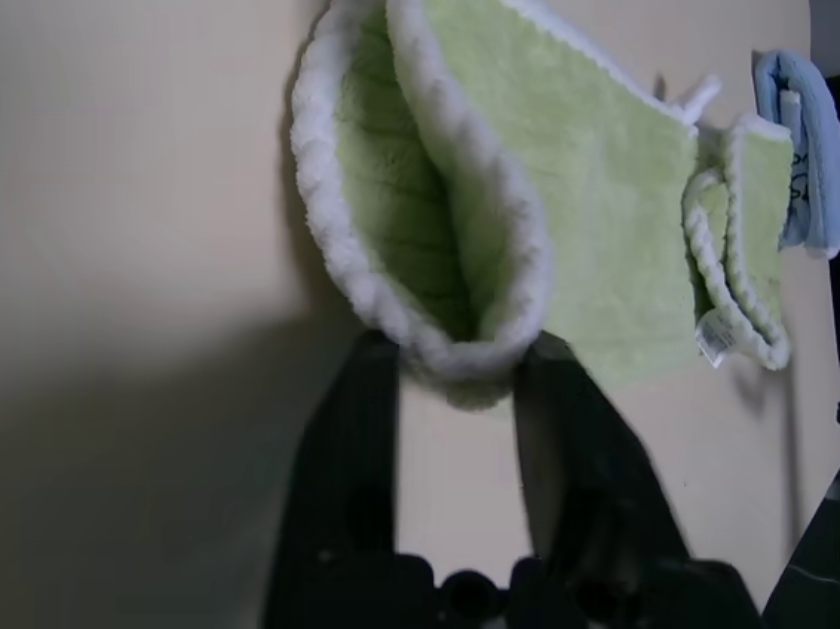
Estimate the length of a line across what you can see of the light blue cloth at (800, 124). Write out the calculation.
Actual size ≈ 16.5 cm
Edge pixels: (788, 51), (822, 249)
Size in pixels = √((822 - 788)² + (249 - 51)²) = 201 px
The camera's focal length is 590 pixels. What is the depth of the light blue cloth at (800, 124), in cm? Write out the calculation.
Distance from the camera = focal length · actual size / size in pixels = 590 · 16.5 / 201 = 48.4 cm
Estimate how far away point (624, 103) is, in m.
0.19
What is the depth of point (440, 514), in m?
0.18
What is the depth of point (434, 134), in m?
0.12
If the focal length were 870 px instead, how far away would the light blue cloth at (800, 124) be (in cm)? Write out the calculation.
Distance from the camera = focal length · actual size / size in pixels = 870 · 16.5 / 201 = 71.4 cm
